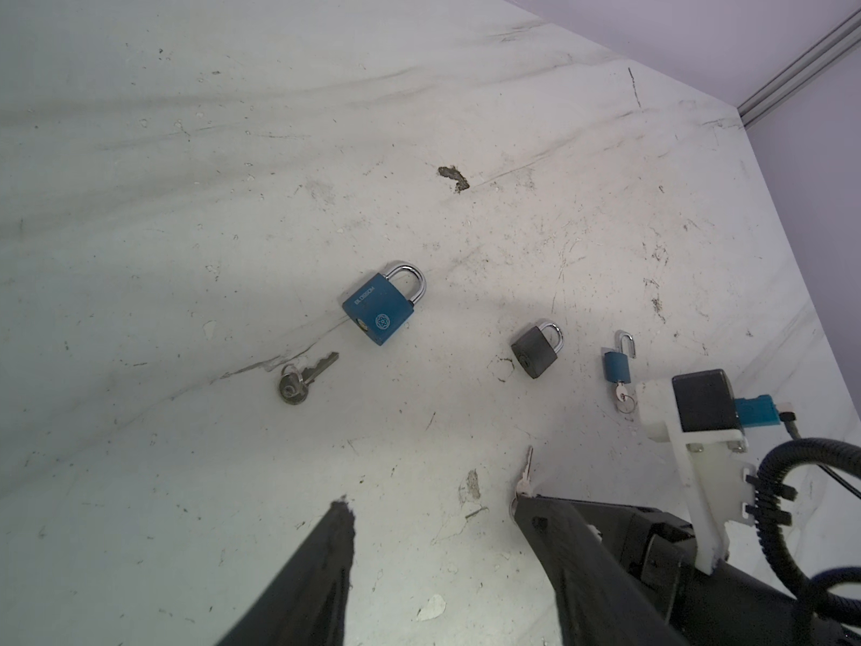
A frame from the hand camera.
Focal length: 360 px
Input: If the photo were rotated 360 degrees, which side would the key located at (295,382) end up on, left or right?
Output: Left.
Input: If the key located at (295,382) were moved slightly rightward in the frame, would it get farther from the black padlock located at (535,353) in the image?
Output: No.
Input: When passing the black padlock located at (535,353) over to the big blue padlock located at (377,308), does the object travel rightward in the photo?
Output: No.
Input: If the gripper moved sideways into the big blue padlock located at (377,308), which side of the gripper, right or left, would trail behind the contact, as the camera sees it?
Output: Right.
